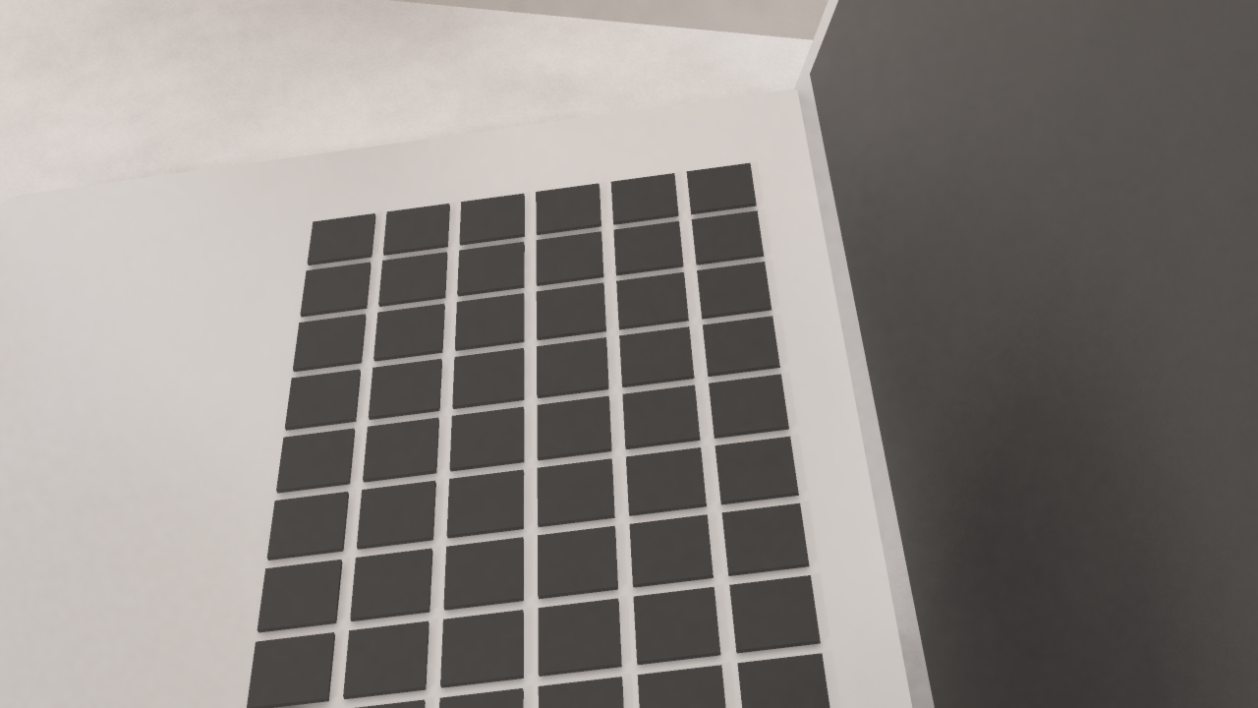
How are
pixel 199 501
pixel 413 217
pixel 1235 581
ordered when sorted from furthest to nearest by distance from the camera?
pixel 413 217 > pixel 199 501 > pixel 1235 581

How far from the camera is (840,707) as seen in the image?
1.103ft

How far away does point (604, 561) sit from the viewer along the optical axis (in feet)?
1.207

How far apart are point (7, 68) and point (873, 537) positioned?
333 mm

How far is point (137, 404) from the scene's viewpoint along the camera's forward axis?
1.388ft

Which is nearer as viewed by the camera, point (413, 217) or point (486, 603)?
point (486, 603)

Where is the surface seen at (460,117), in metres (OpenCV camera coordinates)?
(-0.047, -0.066, 0.509)

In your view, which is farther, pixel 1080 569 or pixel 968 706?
pixel 968 706

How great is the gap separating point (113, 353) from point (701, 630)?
0.557 feet

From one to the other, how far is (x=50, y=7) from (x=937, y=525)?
1.228ft

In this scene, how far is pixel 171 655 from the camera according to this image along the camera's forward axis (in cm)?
36.7

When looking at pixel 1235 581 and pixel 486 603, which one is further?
pixel 486 603

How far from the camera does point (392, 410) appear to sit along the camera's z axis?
1.340 feet

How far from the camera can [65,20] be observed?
577 mm

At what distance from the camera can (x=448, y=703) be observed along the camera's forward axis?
0.348 m

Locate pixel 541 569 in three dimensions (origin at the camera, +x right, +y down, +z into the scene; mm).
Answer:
(-18, 43, 369)

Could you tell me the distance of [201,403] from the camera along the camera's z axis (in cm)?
42.0

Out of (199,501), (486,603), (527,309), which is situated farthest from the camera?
(527,309)

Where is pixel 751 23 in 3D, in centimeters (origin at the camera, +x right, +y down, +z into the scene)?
(4.0, -10.7, 59.5)

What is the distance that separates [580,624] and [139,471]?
11.4 centimetres

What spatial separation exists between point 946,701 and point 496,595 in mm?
95

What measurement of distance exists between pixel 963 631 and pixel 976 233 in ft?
0.243

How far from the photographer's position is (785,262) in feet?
1.404
